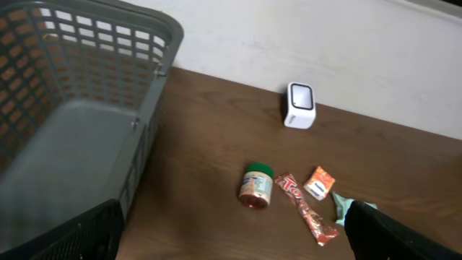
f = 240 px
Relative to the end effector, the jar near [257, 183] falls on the right.
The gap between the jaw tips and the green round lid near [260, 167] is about 43.6 cm.
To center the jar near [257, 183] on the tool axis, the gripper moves 5.1 cm to the right and 24.5 cm down.
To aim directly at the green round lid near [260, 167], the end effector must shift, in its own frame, down.
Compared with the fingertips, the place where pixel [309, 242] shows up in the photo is lower.
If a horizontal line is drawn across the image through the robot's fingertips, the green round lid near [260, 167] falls above it.
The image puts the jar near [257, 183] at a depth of 49.3 cm.
